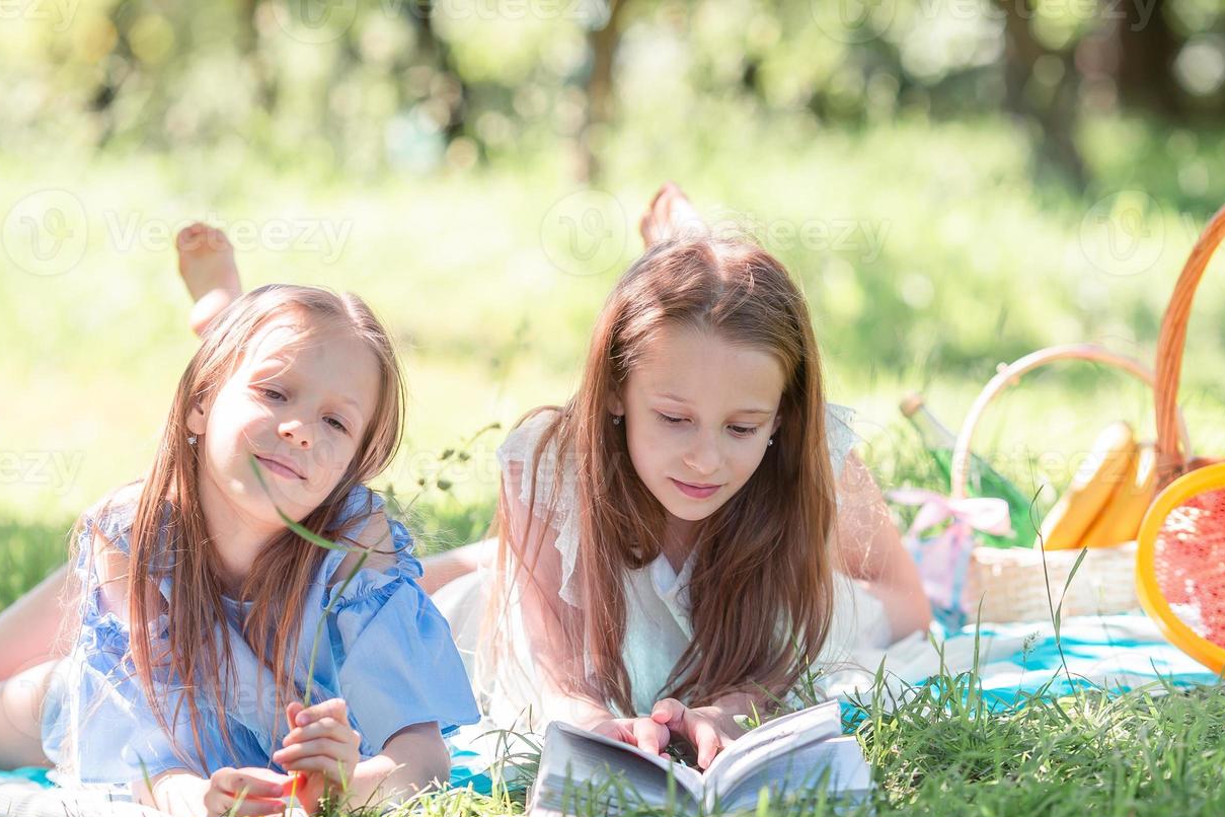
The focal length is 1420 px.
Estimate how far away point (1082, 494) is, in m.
3.52
